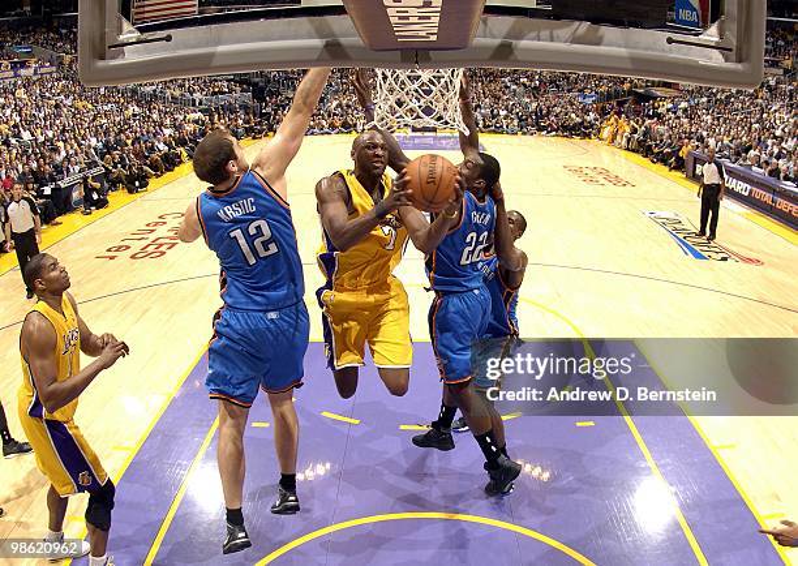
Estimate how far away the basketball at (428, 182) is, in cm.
336.7
